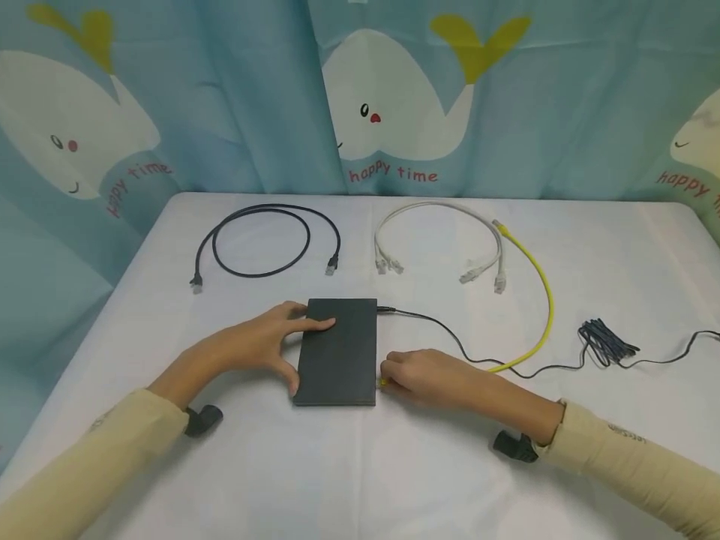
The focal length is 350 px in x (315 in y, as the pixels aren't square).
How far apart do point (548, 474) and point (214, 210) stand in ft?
2.206

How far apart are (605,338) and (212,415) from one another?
0.517 m

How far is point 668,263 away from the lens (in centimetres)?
53.1

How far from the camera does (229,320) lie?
1.763ft

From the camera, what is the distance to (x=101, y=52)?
49.0 centimetres

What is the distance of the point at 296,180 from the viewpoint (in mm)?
659

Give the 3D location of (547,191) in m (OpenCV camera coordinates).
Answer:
(0.359, -0.167, 0.648)

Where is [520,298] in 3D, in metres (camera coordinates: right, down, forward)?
(0.243, 0.048, 0.515)

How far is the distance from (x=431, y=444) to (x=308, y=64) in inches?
21.21

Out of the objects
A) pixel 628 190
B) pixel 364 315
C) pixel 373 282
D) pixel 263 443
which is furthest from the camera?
pixel 628 190

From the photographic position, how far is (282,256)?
1.948 ft

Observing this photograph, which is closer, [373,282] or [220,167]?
[373,282]

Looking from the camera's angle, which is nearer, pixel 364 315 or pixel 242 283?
pixel 364 315

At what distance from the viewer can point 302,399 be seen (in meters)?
0.448

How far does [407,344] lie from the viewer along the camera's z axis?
0.495 meters

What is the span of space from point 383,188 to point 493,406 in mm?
476

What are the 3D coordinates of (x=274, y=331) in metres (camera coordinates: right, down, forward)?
(-0.101, 0.081, 0.434)

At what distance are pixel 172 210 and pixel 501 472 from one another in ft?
2.266

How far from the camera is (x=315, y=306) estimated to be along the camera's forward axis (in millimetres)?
508

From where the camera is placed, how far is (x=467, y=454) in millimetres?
402

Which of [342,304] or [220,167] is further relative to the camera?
[220,167]

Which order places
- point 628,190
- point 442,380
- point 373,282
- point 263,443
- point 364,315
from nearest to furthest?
point 442,380 < point 263,443 < point 364,315 < point 373,282 < point 628,190

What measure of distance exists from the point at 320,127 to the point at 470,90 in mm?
223
